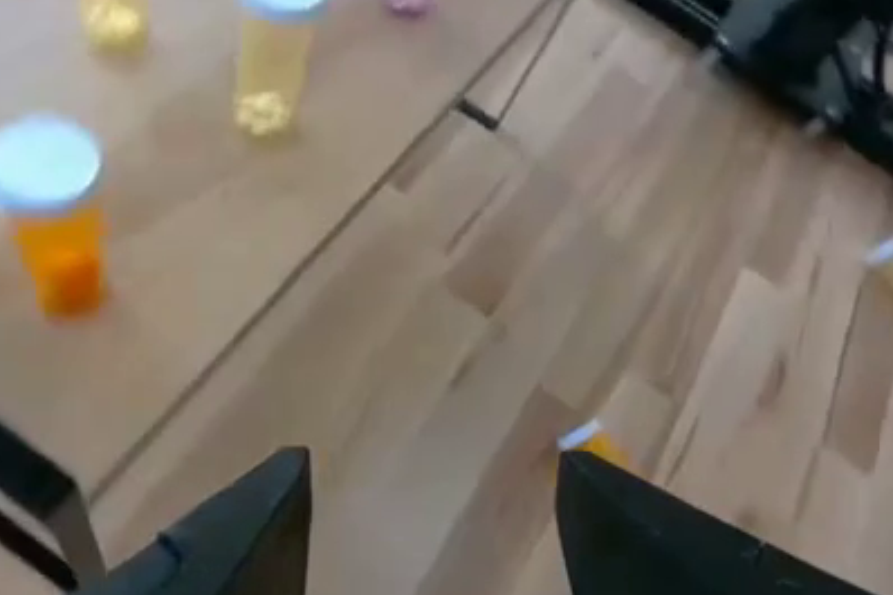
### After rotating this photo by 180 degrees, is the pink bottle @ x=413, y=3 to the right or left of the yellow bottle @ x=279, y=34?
left

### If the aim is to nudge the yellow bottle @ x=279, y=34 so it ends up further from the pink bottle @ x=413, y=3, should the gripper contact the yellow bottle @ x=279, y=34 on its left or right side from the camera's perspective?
right

